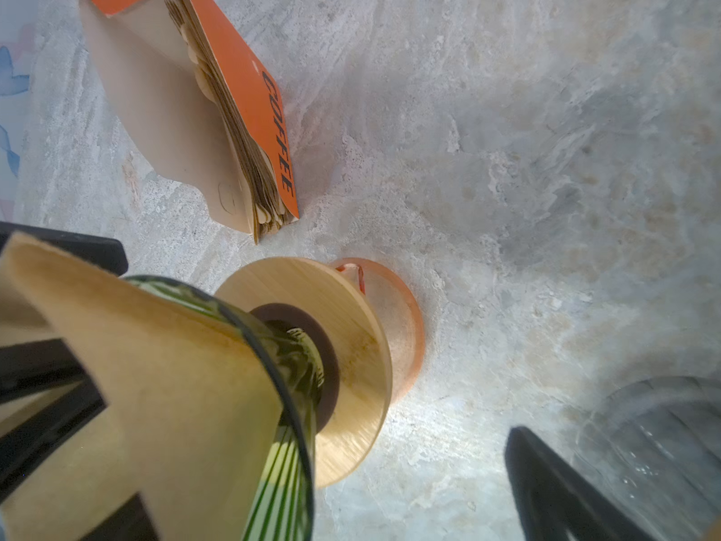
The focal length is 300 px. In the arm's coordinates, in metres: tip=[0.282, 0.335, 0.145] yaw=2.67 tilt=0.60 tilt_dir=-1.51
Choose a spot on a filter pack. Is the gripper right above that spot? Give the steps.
Filter pack: at (240, 117)
Spot straight below the gripper: (390, 406)
Offset right in the picture ≈ -0.092 m
Offset up in the picture ≈ 0.136 m
Picture right, in the arm's axes = (cos(yaw), sin(yaw)) = (cos(2.67), sin(2.67)) = (-0.891, 0.454)
Picture up, in the arm's axes = (-sin(yaw), cos(yaw)) = (-0.454, -0.891)
Move = offset right · picture right + offset up · picture up = -0.092 · (-0.891, 0.454) + 0.136 · (-0.454, -0.891) = (0.020, -0.163) m
Target = tip + move = (0.282, 0.335) + (0.020, -0.163) = (0.302, 0.172) m
Length of the move = √(0.020² + (-0.163)²) = 0.164 m
Lined up (within 0.02 m)? 0.164 ≥ 0.02, so no
